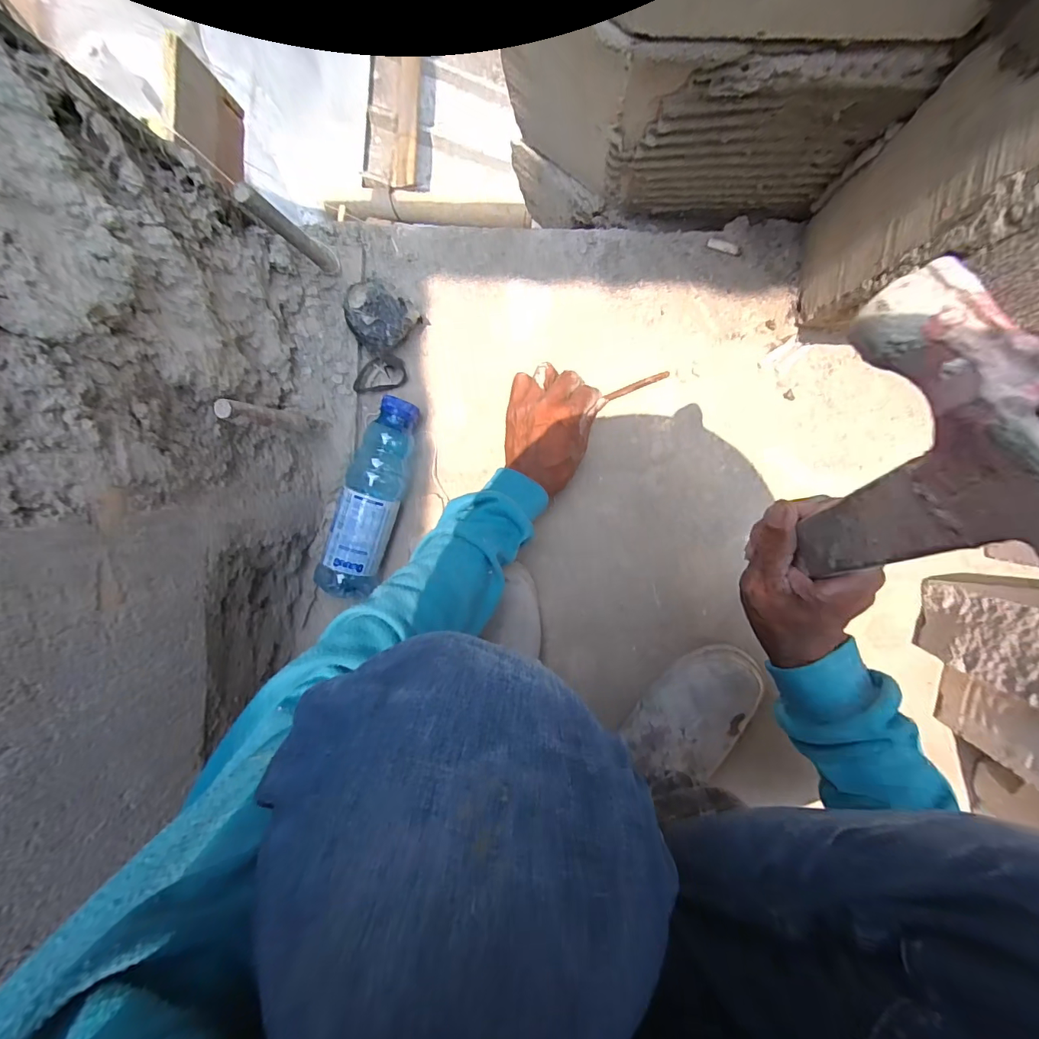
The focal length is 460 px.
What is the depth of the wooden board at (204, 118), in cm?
50.7
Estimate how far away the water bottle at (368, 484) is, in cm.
50.0
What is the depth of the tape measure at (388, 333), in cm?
48.3
